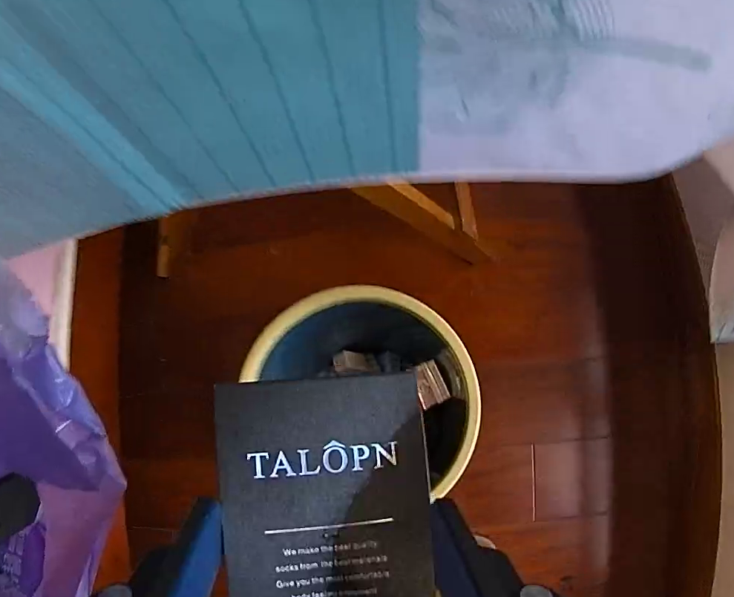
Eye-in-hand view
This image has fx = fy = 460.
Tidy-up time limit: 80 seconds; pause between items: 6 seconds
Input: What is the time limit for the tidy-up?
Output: 80 seconds
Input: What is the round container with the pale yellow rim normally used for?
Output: Holding rubbish
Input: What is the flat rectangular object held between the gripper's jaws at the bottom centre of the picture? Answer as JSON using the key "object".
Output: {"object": "black card"}
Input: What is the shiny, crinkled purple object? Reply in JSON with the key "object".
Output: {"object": "plastic bag"}
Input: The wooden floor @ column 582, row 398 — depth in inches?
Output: 24.9 in.
